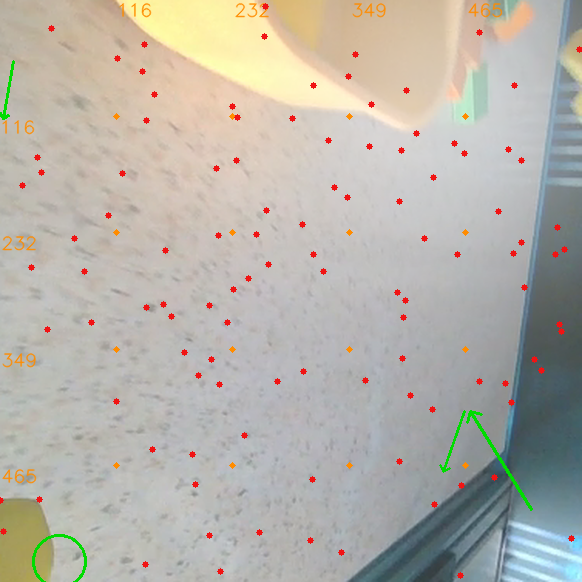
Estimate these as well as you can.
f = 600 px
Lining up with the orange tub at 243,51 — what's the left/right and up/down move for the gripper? 3 centimeters to the left and 6 centimeters up in the gripper frame.
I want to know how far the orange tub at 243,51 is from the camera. I'd say 18 centimeters.
